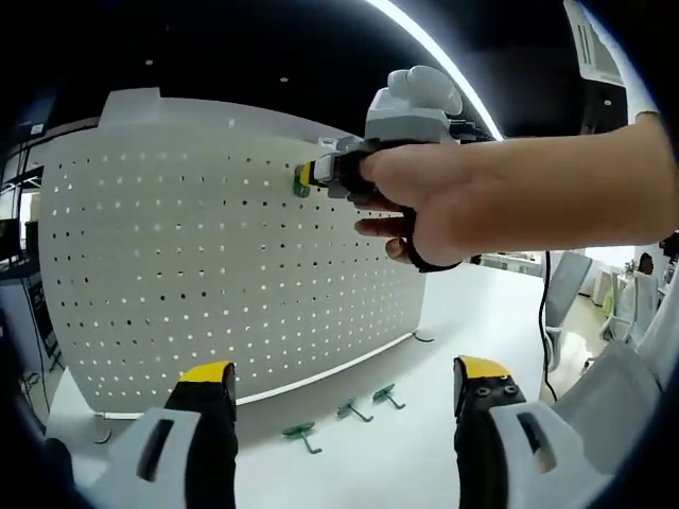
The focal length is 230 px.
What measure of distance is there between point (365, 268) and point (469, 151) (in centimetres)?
29.7

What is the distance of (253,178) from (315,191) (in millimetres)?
89

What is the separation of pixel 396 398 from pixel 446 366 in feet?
0.48

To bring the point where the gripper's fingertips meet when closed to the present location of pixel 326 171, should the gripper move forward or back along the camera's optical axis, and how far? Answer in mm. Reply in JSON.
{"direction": "forward", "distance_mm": 66}

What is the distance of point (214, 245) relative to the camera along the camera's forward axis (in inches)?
8.69

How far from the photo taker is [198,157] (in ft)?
0.62

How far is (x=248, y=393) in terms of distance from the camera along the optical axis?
0.27m

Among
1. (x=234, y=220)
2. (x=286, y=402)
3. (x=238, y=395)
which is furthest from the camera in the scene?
(x=286, y=402)

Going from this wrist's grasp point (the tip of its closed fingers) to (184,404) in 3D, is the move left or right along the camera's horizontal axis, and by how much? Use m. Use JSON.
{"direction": "left", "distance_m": 0.059}

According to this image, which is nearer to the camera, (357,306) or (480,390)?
(480,390)

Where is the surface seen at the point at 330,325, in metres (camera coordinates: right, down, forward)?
(-0.019, 0.105, 0.349)

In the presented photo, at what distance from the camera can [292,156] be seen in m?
0.26

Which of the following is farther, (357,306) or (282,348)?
(357,306)

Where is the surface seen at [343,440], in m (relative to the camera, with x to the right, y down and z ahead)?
(0.002, 0.233, 0.219)

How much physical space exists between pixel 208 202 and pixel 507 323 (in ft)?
2.63

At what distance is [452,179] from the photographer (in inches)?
3.95

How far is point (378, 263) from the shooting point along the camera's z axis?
1.307ft

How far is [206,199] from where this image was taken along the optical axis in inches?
8.09

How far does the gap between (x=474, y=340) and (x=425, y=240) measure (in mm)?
506

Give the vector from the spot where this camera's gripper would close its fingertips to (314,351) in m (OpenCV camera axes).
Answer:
(-0.042, 0.098, 0.213)

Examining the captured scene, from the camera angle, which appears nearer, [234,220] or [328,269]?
[234,220]

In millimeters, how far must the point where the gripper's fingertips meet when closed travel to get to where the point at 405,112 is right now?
168

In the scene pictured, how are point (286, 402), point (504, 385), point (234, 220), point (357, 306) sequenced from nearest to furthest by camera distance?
point (504, 385) → point (234, 220) → point (286, 402) → point (357, 306)

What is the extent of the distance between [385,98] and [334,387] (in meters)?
0.40

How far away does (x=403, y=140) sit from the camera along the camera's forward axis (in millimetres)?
142

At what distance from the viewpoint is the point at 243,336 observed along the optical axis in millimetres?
258

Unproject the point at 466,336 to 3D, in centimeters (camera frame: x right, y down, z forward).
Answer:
(32.9, 20.5, 50.4)
